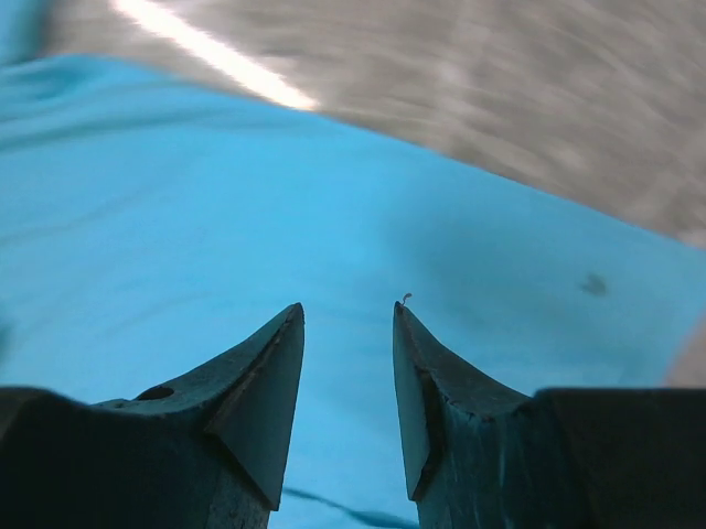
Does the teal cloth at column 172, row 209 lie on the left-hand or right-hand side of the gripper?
Left.

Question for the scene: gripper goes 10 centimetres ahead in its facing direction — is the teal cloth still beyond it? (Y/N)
N.

